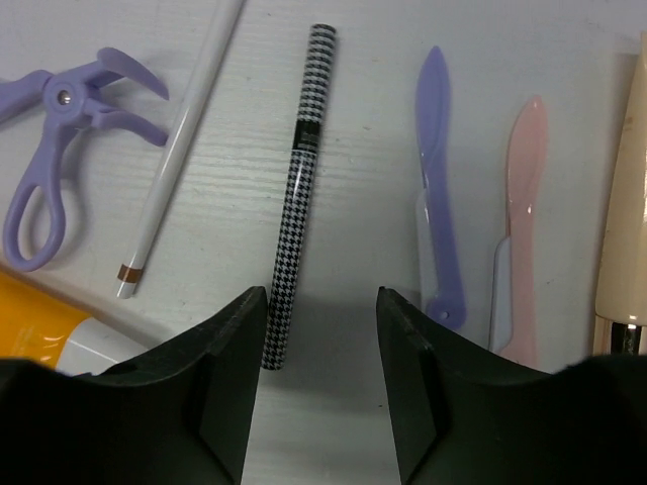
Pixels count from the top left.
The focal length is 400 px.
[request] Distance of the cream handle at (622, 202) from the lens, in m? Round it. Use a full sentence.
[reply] In this image, the depth of the cream handle at (622, 202) is roughly 0.14 metres.
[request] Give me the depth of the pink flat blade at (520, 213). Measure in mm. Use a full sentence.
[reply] From the lens, the pink flat blade at (520, 213) is about 146 millimetres away.
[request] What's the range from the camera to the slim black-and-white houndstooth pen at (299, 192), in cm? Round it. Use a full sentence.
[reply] The depth of the slim black-and-white houndstooth pen at (299, 192) is 15 centimetres.
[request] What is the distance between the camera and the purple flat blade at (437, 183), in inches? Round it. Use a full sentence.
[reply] The estimated depth of the purple flat blade at (437, 183) from the camera is 6 inches.
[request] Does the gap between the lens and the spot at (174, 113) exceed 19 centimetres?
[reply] No
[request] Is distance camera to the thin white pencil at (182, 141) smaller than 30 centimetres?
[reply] Yes
